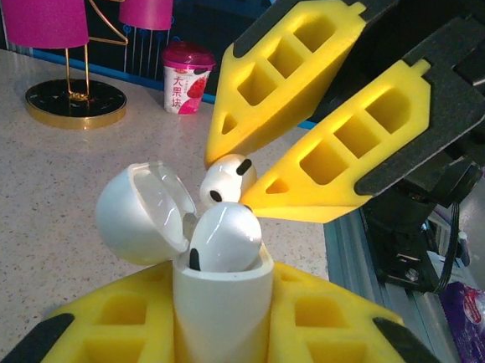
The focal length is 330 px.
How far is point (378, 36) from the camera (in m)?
0.110
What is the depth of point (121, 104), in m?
0.539
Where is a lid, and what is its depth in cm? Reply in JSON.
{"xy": [184, 53], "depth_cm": 53.6}
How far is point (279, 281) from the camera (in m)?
0.073
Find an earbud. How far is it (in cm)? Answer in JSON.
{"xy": [229, 178], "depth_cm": 9.6}
